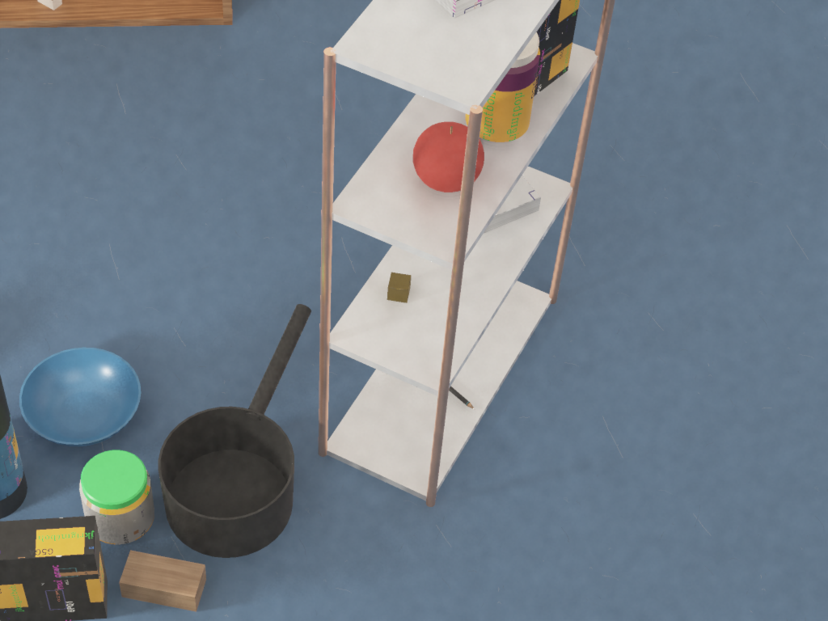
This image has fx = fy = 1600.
Distance of the point at (504,361) from the lens? ~2.24 m
From this vantage point, how far off is the point at (340,396)? ~2.20 m
How far from the camera would you say the point at (424,174) is? ~1.76 m
Give me the direct distance from the point at (340,396) to the block at (162,580). ~0.38 m
